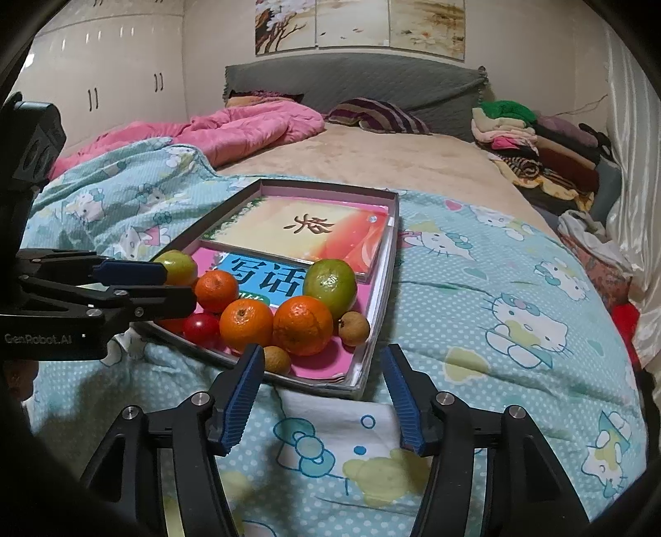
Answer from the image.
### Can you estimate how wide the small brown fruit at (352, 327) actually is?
0.022 meters

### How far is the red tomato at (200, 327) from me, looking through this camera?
0.165 meters

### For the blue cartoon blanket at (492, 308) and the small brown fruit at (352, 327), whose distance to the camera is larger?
the blue cartoon blanket

